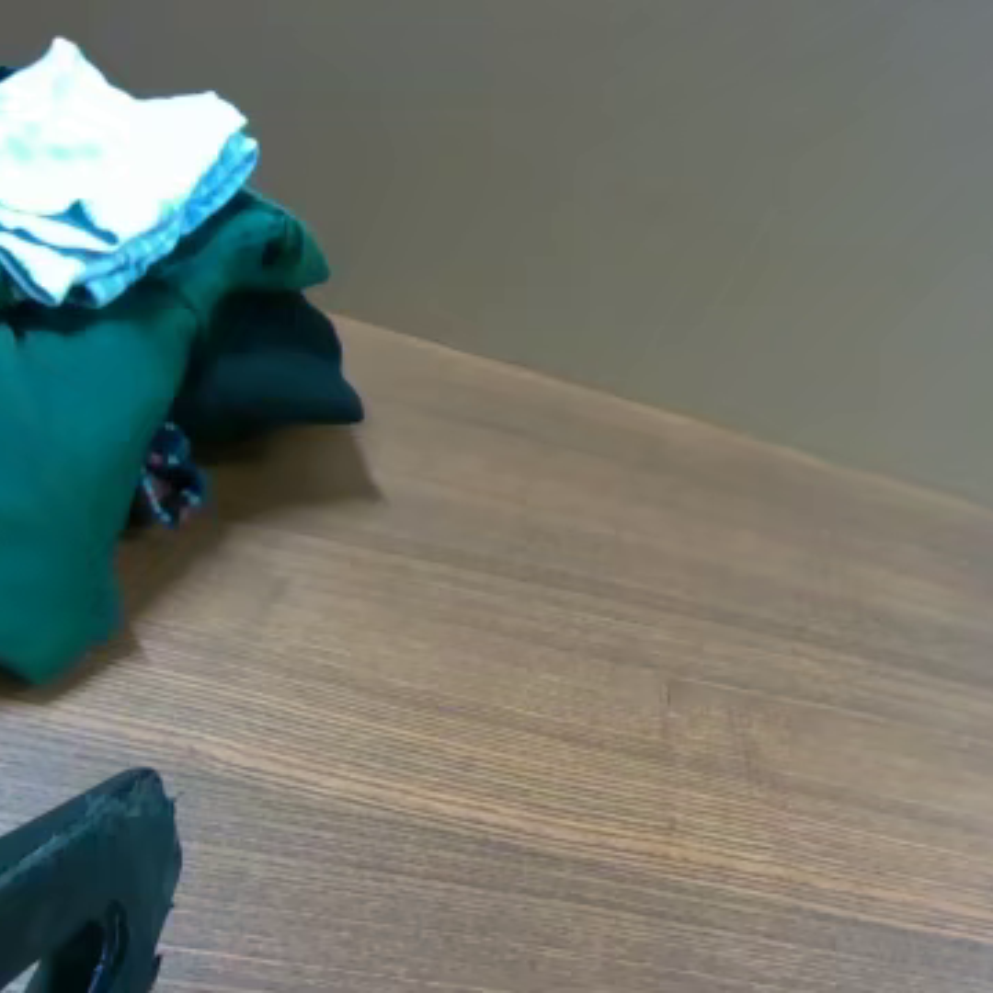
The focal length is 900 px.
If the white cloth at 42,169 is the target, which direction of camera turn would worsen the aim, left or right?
right
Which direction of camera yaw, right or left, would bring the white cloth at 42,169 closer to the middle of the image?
left
